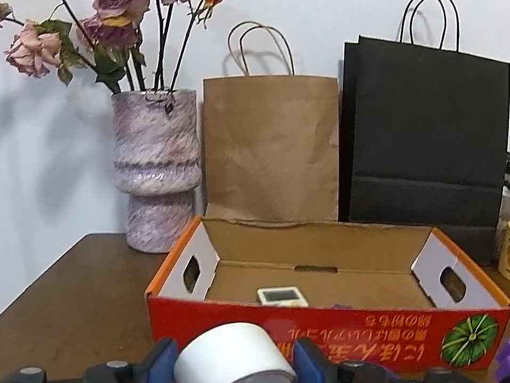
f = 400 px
Determine whether the purple vase is narrower than 28 cm. Return a boolean.
true

Tell me the distance from the camera to the brown paper bag at (270, 129). I need it in cm.
56.5 cm

Pick the nearer of the black paper bag at (429, 146) and the white tape roll at (234, 377).
the white tape roll

